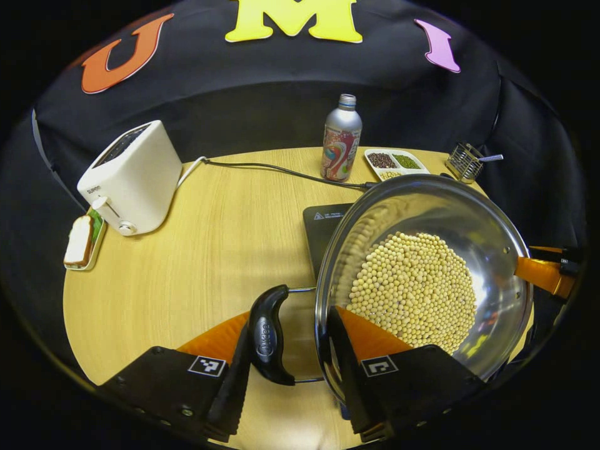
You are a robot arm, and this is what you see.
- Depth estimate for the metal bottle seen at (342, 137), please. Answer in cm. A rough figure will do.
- 24 cm.
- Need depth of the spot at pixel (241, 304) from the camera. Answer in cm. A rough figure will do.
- 19 cm.
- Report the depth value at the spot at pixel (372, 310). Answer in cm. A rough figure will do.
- 16 cm.
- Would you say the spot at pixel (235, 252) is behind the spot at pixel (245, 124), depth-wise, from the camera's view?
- No.
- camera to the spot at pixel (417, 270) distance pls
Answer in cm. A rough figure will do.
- 18 cm.
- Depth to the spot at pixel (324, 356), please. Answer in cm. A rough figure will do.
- 9 cm.
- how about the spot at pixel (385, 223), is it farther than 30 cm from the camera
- No.
